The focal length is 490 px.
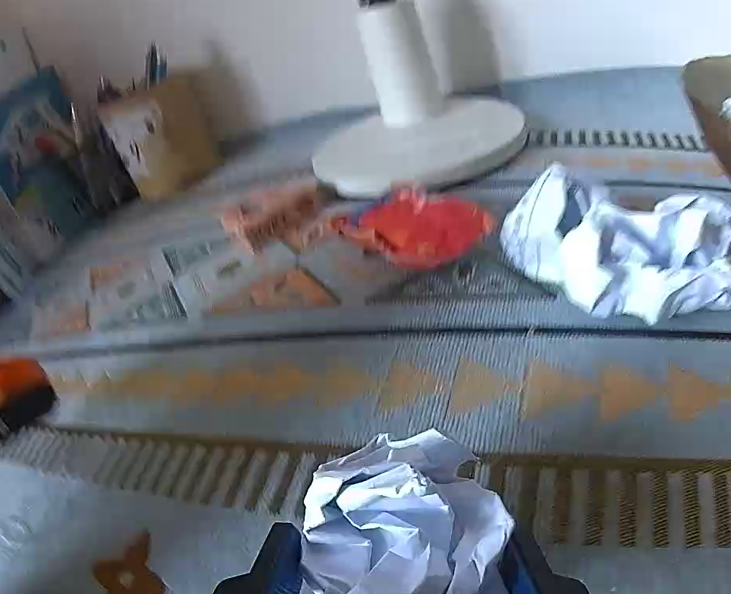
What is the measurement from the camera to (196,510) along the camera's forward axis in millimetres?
164

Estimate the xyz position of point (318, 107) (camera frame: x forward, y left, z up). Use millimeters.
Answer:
(462, 48, 192)

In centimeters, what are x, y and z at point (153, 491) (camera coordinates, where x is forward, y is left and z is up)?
(17.7, 9.0, -7.6)

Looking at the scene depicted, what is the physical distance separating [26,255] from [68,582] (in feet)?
1.504

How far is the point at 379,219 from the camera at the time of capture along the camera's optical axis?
0.796 feet

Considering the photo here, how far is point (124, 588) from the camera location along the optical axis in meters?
0.144

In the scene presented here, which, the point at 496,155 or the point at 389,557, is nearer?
the point at 389,557

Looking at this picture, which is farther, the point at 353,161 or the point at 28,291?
the point at 28,291

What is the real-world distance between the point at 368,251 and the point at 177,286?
133 millimetres

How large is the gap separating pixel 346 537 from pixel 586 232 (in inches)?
5.15

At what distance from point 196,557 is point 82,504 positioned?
80 millimetres

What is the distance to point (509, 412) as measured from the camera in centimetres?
15.9

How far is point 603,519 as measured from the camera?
0.389ft

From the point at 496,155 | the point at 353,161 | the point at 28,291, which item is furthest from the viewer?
the point at 28,291

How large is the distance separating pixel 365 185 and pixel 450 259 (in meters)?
0.097

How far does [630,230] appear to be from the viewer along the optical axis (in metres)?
0.161

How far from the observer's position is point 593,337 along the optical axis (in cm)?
17.3

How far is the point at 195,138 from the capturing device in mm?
449

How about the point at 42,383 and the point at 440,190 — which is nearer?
the point at 42,383

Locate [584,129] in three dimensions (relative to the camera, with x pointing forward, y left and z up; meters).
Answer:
(0.327, -0.158, 0.134)

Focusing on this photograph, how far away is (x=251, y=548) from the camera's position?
5.70 inches

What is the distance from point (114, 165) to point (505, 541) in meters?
0.553

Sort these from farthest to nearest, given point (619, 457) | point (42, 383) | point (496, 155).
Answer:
point (496, 155) > point (42, 383) > point (619, 457)
